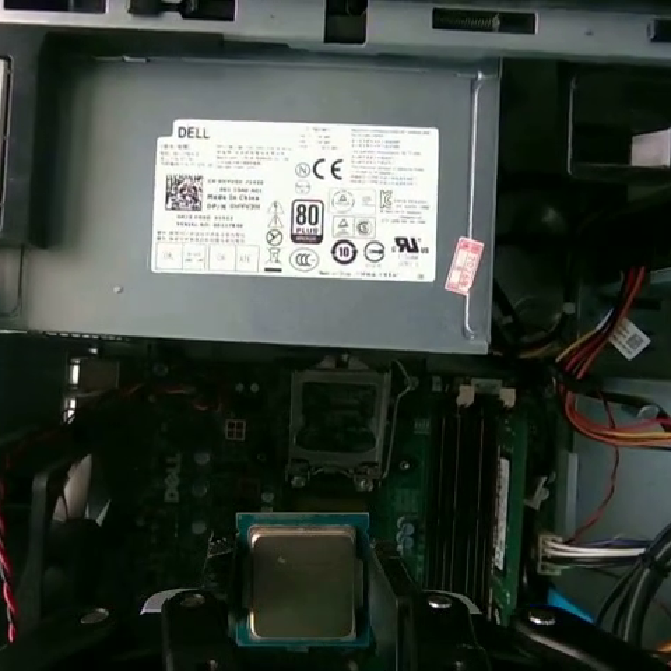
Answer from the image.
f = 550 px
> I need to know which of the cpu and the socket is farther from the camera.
The socket.
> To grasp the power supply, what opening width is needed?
About 77 mm.
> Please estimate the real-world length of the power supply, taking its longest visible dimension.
About 122 mm.
